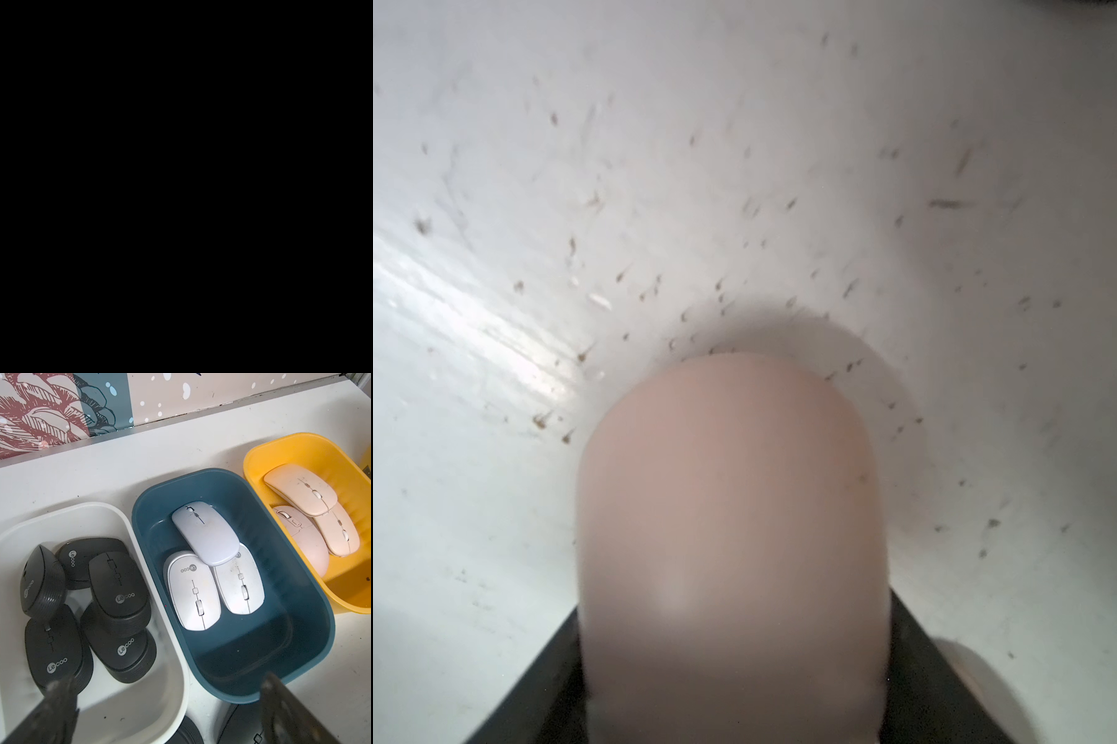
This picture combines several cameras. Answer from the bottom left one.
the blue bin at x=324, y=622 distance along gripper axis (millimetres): 129
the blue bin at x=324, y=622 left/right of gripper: right
